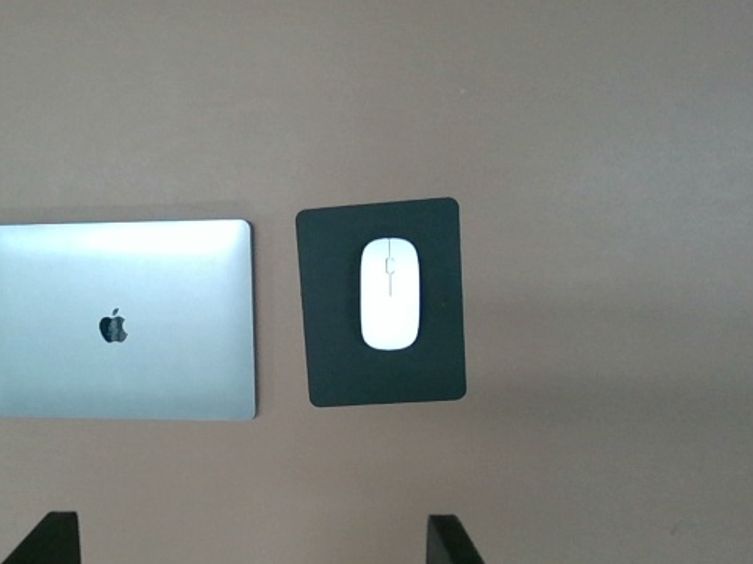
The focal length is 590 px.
The white mouse vs the silver laptop: smaller in real life is the white mouse.
In this photo, the way the white mouse must go, left or right, to reach the silver laptop is left.
